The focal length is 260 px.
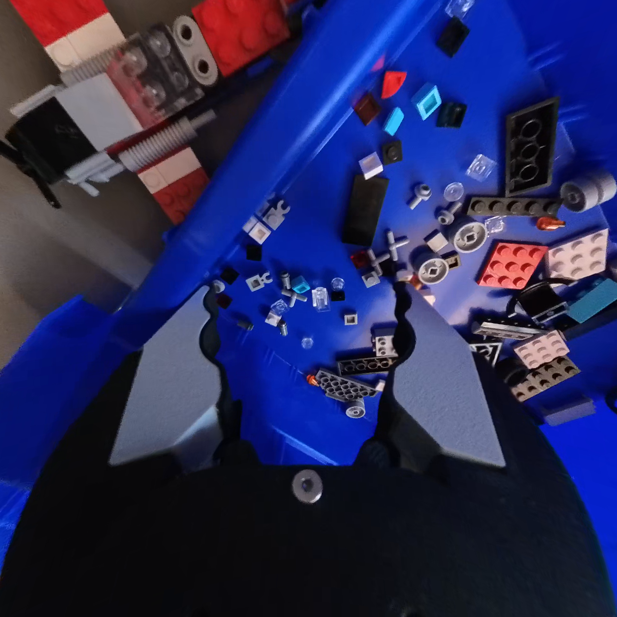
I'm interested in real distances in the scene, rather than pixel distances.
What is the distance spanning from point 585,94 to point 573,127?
0.041 ft

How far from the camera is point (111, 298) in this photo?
16.9 centimetres

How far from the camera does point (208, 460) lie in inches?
2.77

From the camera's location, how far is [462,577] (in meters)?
0.04

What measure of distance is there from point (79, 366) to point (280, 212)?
111 millimetres

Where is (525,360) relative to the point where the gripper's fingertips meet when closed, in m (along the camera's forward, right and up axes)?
(0.017, 0.143, -0.049)

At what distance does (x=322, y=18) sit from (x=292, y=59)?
1.0cm

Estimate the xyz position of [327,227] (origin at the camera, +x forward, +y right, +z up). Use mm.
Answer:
(134, 10, 42)

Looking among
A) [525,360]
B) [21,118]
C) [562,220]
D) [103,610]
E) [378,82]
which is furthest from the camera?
[525,360]

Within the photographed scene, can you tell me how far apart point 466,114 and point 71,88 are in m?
0.14

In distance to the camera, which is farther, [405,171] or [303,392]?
[303,392]

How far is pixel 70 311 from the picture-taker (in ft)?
0.41

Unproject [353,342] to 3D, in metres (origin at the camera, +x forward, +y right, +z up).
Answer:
(0.175, 0.030, -0.023)

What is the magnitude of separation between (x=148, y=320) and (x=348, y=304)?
4.15 inches

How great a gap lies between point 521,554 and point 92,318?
6.90 inches

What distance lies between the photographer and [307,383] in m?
0.19

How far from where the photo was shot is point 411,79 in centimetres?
10.0

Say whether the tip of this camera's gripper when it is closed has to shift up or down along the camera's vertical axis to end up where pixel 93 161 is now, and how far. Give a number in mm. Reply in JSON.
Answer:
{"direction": "up", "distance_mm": 37}

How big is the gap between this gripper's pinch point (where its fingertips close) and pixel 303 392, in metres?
0.08

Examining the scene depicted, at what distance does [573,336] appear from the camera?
0.15 meters

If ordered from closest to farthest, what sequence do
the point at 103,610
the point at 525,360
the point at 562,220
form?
1. the point at 103,610
2. the point at 562,220
3. the point at 525,360

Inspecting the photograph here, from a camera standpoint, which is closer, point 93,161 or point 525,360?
point 93,161

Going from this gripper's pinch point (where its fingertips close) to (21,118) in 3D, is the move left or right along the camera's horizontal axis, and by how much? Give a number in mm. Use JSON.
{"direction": "left", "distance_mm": 89}

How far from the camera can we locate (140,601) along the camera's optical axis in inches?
1.48

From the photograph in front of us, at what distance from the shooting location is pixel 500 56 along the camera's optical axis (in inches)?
3.78

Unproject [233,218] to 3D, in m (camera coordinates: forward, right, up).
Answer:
(0.087, -0.025, 0.030)

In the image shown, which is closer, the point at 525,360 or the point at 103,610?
the point at 103,610
